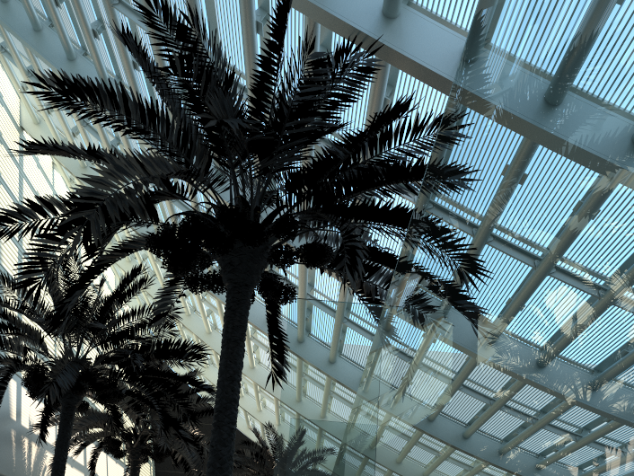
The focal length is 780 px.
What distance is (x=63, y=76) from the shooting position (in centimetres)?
785

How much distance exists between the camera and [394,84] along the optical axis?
33.1ft

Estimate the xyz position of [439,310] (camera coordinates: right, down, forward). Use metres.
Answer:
(0.36, 0.21, 2.29)

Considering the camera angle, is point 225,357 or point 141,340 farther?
point 141,340

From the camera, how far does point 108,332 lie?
47.7 ft

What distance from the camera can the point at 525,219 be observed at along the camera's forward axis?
143 centimetres

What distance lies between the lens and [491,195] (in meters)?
1.75

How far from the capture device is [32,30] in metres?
16.0

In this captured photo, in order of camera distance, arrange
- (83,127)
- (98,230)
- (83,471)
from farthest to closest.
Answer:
(83,471) → (83,127) → (98,230)

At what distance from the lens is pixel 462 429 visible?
1.76 metres

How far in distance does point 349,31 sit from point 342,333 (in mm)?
5268

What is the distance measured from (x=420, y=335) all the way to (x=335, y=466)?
4.69 ft

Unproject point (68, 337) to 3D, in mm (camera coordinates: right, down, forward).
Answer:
(-4030, 1603, 12586)

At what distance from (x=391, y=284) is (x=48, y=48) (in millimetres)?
13782

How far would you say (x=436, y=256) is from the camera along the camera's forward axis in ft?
8.07

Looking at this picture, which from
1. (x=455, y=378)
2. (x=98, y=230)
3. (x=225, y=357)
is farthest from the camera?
(x=225, y=357)

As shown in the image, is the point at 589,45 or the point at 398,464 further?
the point at 398,464

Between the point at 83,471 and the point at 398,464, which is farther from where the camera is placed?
the point at 83,471

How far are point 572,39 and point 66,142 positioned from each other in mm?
22145

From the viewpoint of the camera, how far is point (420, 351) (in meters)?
2.59

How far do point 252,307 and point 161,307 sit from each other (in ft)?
34.0

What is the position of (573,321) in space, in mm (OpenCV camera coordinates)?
(359, 118, 1096)

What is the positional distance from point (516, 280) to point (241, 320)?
6393mm
